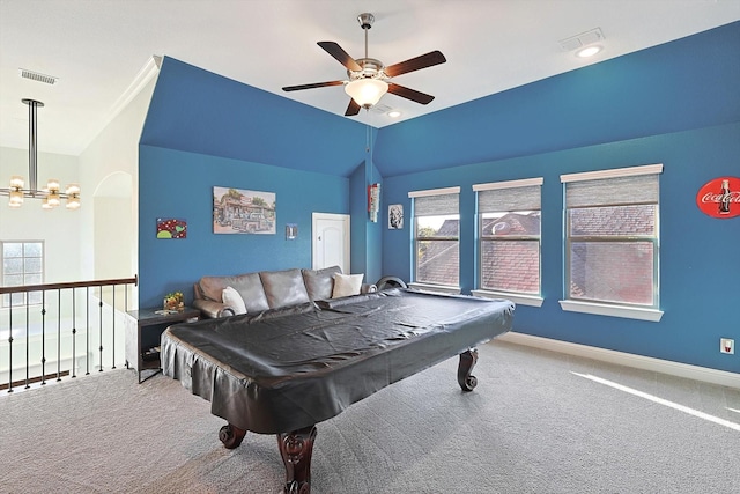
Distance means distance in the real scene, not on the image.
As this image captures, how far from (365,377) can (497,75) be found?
11.0 ft

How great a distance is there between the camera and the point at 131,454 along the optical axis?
7.54 feet

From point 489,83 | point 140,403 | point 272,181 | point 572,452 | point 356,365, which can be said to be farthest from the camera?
point 272,181

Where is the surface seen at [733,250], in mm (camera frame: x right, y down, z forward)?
(3470, 33, 3303)

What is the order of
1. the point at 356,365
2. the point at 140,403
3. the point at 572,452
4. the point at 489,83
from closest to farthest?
1. the point at 356,365
2. the point at 572,452
3. the point at 140,403
4. the point at 489,83

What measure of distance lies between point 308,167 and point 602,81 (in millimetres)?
3940

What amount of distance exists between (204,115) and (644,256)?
5214 millimetres

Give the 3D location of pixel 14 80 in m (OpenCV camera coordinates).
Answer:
(-3.79, -1.77, 3.69)

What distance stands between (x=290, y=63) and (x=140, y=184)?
7.16 ft

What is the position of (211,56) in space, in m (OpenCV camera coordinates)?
(-1.49, -1.79, 3.24)

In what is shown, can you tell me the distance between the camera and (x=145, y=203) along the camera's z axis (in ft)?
12.9

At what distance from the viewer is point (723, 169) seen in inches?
131

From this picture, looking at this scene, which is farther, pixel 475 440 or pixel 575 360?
pixel 575 360

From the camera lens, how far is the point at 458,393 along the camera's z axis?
3.16 m

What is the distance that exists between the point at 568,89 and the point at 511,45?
3.53 feet

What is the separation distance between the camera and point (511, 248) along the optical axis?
16.1 feet

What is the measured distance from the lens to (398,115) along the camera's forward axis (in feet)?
15.8

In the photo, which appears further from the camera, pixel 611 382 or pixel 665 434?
pixel 611 382

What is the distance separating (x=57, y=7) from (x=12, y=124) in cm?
385

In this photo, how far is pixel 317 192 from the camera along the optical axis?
19.0 feet

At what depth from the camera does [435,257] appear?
5793mm

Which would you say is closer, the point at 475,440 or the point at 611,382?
the point at 475,440

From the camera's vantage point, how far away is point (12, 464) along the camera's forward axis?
219 centimetres
